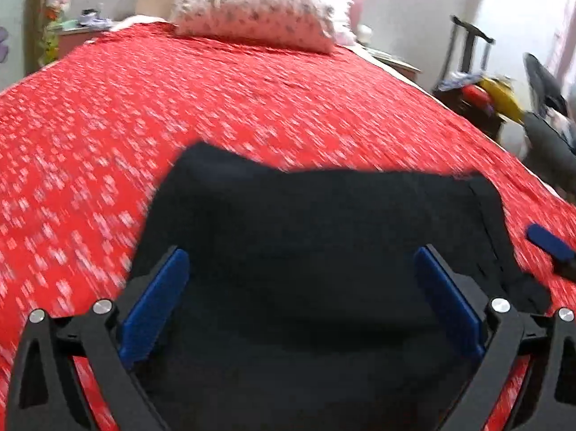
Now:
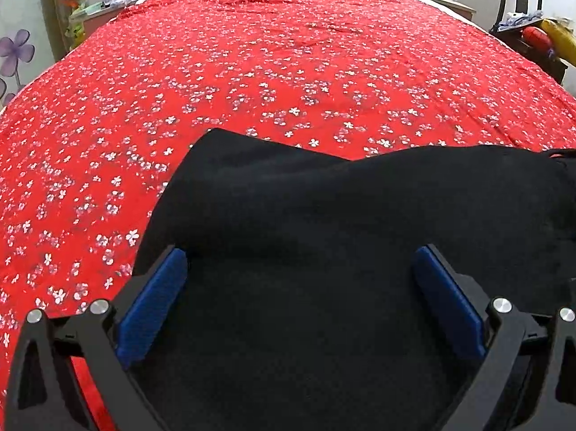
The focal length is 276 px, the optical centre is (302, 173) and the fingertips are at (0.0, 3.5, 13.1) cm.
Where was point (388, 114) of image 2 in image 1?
[322, 156]
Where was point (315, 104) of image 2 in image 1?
[266, 145]
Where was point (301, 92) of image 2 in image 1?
[256, 135]
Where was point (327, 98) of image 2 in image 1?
[275, 141]
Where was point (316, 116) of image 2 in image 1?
[267, 154]
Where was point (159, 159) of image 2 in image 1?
[146, 171]
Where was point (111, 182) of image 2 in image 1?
[105, 181]
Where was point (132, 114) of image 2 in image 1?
[118, 132]
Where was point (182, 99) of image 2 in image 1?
[160, 127]
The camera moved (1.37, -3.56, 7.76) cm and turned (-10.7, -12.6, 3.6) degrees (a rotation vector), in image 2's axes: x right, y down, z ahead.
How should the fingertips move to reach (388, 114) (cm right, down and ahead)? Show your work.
Match in image 1: (322, 156)
Lens distortion: too large to triangulate
Depth by eye ≈ 28.1 cm
Right of the camera ≈ 9.3 cm
Down from the camera ≈ -6.3 cm
Offset = (right, down, depth) − fingertips = (9.3, -6.3, 28.1) − (0.0, 3.5, 13.1) = (9.3, -9.8, 15.0) cm
Is that point where the fingertips would close? no
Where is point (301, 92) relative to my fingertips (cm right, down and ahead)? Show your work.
Match in image 1: (256, 135)
Lens distortion: too large to triangulate
Depth by eye ≈ 30.2 cm
Right of the camera ≈ -0.1 cm
Down from the camera ≈ -9.1 cm
Offset = (right, down, depth) − fingertips = (-0.1, -9.1, 30.2) − (0.0, 3.5, 13.1) = (-0.1, -12.6, 17.1) cm
Is that point where the fingertips would close? no
